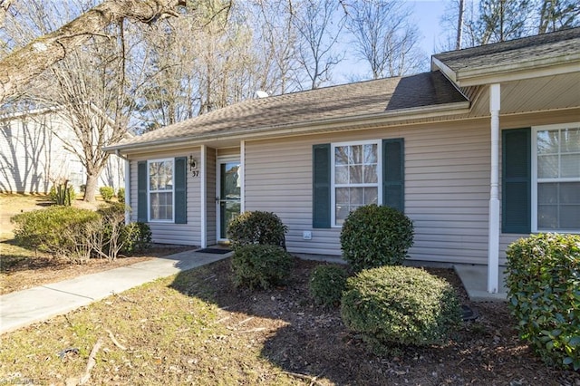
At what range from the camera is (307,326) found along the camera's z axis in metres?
3.27

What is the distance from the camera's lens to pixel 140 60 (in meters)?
12.8

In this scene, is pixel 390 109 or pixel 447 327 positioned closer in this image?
pixel 447 327

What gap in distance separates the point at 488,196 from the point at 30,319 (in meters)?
6.33

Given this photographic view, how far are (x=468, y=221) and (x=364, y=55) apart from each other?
13.5 meters

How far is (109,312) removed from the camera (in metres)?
3.66

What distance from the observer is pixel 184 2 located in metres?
5.80

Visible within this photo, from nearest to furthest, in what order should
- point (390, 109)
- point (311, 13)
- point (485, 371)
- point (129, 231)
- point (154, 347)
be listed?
point (485, 371), point (154, 347), point (390, 109), point (129, 231), point (311, 13)

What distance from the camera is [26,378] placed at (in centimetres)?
248

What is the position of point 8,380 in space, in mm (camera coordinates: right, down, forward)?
(-2208, 1468, 2441)

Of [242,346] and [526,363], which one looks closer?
[526,363]

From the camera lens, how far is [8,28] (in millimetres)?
9969

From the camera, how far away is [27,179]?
49.5 feet

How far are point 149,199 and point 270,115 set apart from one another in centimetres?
387

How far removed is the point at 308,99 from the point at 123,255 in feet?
18.3

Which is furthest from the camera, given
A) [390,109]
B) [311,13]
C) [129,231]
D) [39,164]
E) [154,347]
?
[39,164]

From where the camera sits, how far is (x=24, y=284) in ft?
15.4

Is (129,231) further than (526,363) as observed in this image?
Yes

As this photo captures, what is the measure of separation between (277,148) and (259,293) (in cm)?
322

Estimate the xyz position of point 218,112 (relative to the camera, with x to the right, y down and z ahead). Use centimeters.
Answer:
(-210, -237, 918)

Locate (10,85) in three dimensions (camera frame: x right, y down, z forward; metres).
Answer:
(-3.43, -1.32, 3.82)

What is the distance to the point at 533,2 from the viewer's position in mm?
11211

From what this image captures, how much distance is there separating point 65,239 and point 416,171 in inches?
258
